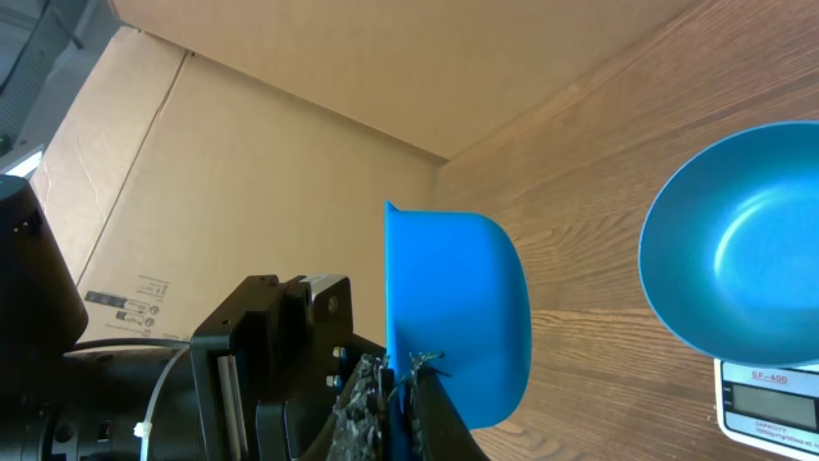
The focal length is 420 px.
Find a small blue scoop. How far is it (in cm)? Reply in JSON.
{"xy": [458, 315], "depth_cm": 9.8}
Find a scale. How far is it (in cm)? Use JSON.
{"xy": [765, 396], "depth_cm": 31.5}
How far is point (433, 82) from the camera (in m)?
0.75
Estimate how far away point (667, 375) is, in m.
0.41
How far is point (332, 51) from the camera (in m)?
0.73
